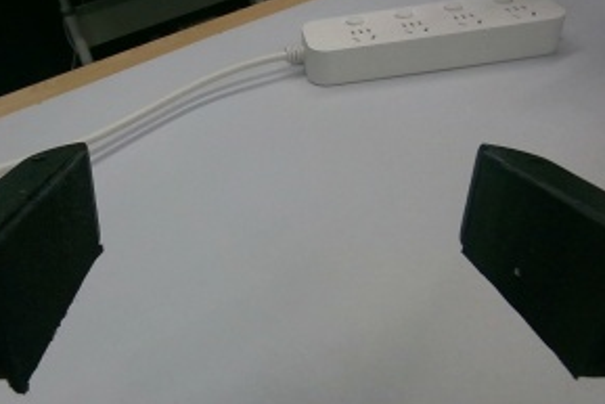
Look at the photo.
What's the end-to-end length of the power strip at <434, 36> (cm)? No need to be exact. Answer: 20cm
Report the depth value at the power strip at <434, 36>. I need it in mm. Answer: 349mm
